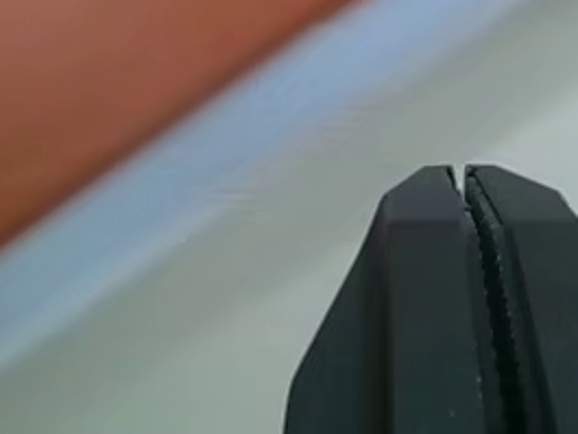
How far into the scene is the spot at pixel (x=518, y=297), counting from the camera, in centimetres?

7.0 centimetres.

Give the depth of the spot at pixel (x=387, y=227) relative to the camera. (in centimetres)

7.7 centimetres.

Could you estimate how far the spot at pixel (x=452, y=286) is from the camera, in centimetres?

7.1 centimetres.

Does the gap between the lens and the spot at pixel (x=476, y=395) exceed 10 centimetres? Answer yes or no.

No.

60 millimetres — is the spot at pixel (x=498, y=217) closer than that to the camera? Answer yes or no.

No.

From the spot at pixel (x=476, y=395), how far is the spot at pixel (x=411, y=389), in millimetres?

5 millimetres.

